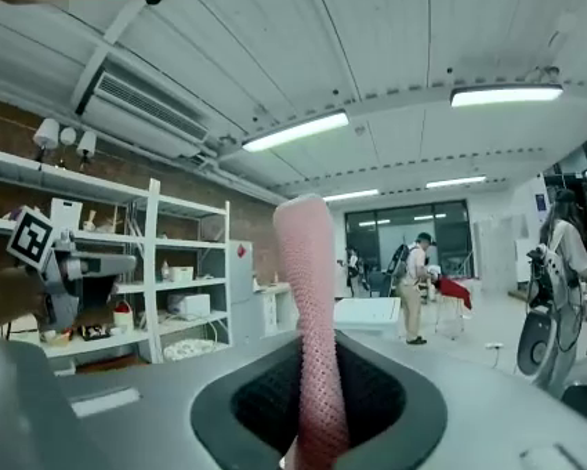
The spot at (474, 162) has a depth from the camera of 9.1 feet.
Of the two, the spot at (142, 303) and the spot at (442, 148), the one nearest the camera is the spot at (142, 303).
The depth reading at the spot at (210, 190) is 10.8 feet.
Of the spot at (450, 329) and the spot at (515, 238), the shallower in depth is the spot at (450, 329).
